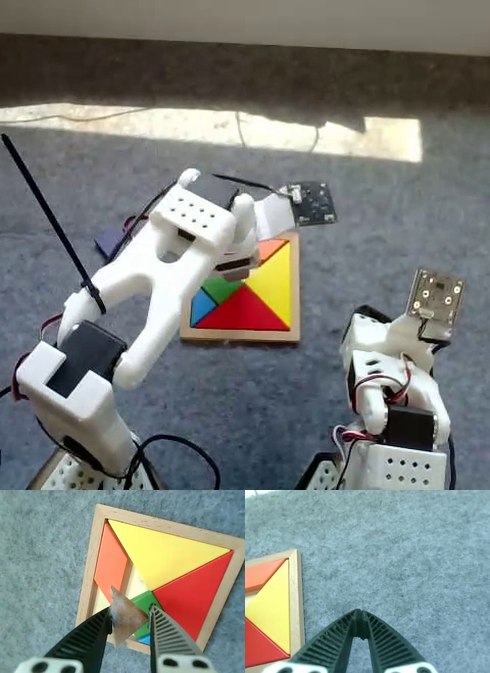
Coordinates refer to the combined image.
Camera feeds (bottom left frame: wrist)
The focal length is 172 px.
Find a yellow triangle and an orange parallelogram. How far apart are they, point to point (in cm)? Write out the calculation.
Yellow triangle: at (160, 555), depth ≈ 13.5 cm
Orange parallelogram: at (111, 563), depth ≈ 14.3 cm
Gap in the image plane ≈ 4.0 cm
Depth gap = 14.3 - 13.5 = 0.8 cm
Total distance = sqrt(gap in the image plane^2 + depth gap^2) = sqrt(4.0^2 + 0.8^2) = 4.1 cm
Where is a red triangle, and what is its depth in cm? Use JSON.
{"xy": [191, 597], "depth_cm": 14.0}
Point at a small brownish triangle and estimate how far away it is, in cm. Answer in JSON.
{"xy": [124, 623], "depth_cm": 11.6}
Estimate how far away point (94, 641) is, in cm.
9.1
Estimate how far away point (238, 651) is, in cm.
15.5
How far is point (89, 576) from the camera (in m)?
0.15
